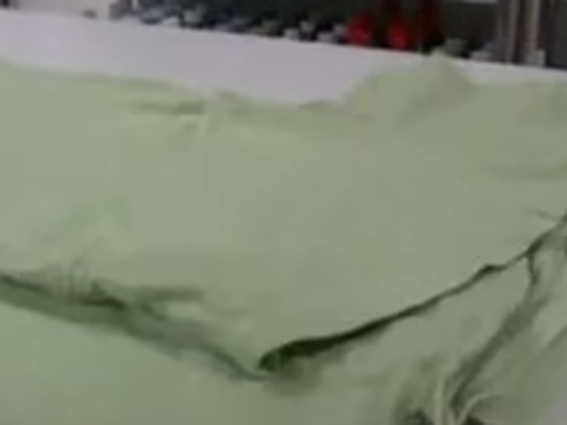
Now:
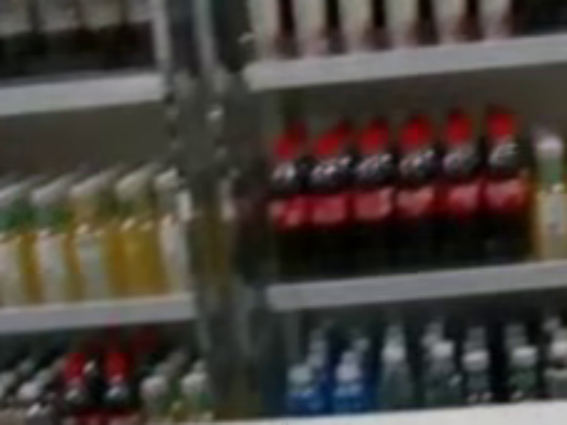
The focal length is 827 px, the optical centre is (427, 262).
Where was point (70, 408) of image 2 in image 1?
hidden
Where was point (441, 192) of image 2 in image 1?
out of view
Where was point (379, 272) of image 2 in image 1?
out of view
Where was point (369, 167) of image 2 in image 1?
out of view
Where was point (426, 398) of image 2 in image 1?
out of view
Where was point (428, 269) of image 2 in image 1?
out of view
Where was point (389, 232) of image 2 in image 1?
out of view
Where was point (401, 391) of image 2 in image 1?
out of view
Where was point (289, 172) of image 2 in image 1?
out of view
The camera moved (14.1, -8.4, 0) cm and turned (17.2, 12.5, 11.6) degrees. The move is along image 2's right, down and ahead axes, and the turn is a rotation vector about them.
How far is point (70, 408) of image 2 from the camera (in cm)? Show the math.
Match in image 1: hidden, so can't triangulate
Estimated depth ≈ 139.3 cm
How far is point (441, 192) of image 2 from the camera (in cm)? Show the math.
Match in image 1: out of view, so can't triangulate
Estimated depth ≈ 132.5 cm
